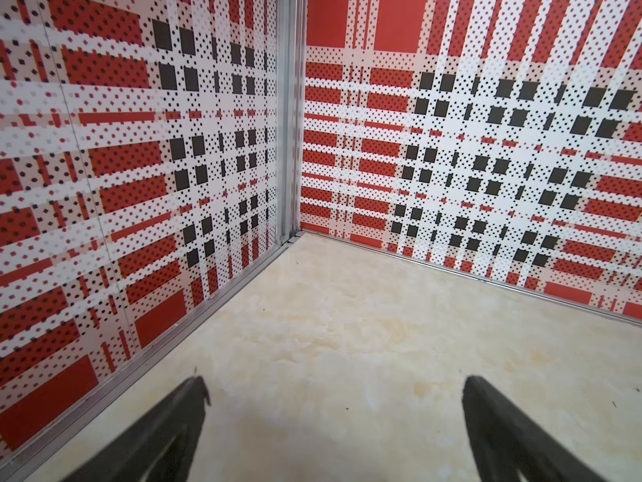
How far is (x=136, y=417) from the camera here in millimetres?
230

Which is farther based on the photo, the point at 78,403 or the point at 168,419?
the point at 78,403

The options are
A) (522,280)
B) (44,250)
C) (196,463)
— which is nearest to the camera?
(196,463)

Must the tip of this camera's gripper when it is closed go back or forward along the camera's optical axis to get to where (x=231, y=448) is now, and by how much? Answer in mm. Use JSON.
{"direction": "forward", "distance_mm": 120}

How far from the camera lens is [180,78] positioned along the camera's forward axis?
30.0 cm

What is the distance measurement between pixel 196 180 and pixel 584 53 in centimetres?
52.4

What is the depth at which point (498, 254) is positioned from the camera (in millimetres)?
475

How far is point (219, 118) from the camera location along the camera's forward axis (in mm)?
364

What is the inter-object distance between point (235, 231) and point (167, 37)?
0.819 feet

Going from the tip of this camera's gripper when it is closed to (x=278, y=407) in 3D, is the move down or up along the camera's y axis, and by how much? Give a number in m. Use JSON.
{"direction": "down", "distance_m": 0.087}

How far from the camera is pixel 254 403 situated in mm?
244

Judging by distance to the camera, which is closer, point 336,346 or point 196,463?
point 196,463

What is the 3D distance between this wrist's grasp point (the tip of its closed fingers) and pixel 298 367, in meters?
0.200

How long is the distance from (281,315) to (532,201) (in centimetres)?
42.5

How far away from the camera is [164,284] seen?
34.9 centimetres

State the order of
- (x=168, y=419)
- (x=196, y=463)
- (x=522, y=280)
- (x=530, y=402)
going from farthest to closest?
(x=522, y=280) → (x=530, y=402) → (x=196, y=463) → (x=168, y=419)

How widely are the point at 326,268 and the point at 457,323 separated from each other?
7.88 inches

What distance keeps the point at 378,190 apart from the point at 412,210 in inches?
2.82

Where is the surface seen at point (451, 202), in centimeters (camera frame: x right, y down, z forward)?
(23.2, -6.4, 46.8)

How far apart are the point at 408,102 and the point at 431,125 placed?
0.051 m

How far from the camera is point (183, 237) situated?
35.9 cm

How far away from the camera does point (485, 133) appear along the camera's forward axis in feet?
1.338

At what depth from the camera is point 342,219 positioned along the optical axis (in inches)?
21.99

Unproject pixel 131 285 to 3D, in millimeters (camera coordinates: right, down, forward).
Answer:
(-207, 46, 308)

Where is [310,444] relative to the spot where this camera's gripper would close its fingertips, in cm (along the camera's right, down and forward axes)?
(-1.2, 10.2, 12.4)

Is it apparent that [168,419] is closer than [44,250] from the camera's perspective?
Yes

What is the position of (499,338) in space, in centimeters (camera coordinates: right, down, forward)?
(22.6, 11.4, 33.1)
